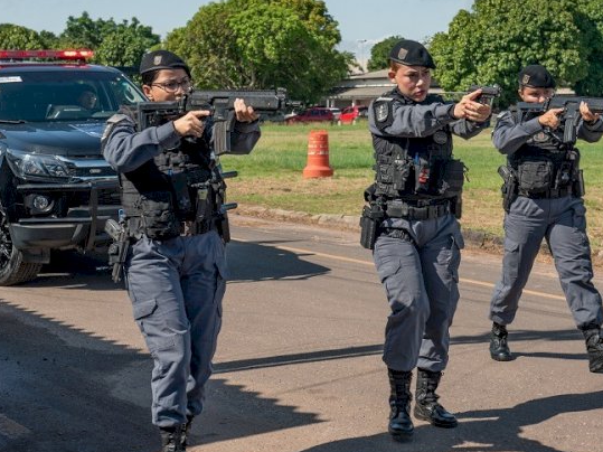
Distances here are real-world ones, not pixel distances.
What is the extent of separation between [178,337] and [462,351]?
3436 millimetres

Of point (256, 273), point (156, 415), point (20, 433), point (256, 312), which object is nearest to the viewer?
point (156, 415)

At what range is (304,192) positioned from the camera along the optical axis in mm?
21389

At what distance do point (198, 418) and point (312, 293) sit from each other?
4.28 m

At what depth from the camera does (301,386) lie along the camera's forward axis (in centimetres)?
746

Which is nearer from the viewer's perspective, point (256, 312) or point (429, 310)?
point (429, 310)

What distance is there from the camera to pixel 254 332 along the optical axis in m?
9.16

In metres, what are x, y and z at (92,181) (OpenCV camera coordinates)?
(-1.77, -0.37, 10.56)

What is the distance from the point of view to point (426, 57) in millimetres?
6247

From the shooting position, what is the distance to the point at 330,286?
445 inches

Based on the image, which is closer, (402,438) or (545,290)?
(402,438)

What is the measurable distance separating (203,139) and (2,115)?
615cm

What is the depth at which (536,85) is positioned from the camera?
794 centimetres

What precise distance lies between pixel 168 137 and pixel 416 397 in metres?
2.18

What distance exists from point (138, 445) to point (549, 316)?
4628 millimetres

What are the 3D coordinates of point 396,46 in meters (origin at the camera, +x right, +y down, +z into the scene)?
(0.48, -0.91, 6.31)

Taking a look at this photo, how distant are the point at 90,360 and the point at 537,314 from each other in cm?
371

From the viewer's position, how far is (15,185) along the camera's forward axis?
10.6m

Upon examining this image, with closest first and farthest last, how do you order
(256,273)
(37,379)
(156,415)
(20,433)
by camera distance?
(156,415)
(20,433)
(37,379)
(256,273)

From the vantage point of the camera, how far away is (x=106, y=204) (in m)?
10.6

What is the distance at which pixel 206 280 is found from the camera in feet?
18.7

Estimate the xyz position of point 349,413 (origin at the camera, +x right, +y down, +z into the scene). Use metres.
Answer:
(0.27, 1.03, 6.82)
